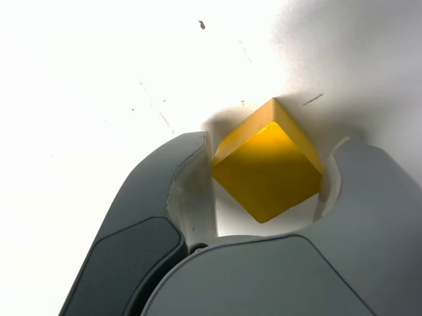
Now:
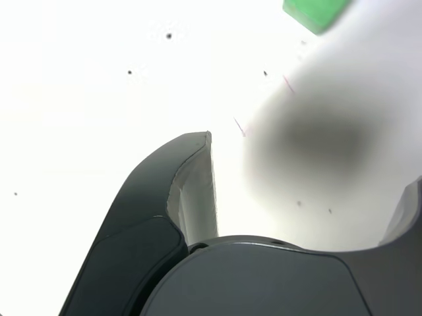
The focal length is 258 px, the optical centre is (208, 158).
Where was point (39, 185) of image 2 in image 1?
out of view
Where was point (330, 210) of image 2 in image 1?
hidden
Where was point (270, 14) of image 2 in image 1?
out of view
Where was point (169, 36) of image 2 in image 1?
out of view
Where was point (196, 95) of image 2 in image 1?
[90, 62]
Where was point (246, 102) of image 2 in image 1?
[173, 78]
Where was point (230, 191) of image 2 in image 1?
hidden
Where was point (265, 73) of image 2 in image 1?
[202, 24]
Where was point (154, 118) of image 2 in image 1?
[33, 99]
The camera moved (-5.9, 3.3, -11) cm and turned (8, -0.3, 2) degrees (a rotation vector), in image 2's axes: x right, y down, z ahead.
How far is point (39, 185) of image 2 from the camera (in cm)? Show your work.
In image 1: out of view, so can't triangulate
Estimated depth ~ 35.6 cm
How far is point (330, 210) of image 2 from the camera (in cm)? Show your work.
In image 1: hidden, so can't triangulate
Estimated depth ~ 28.1 cm
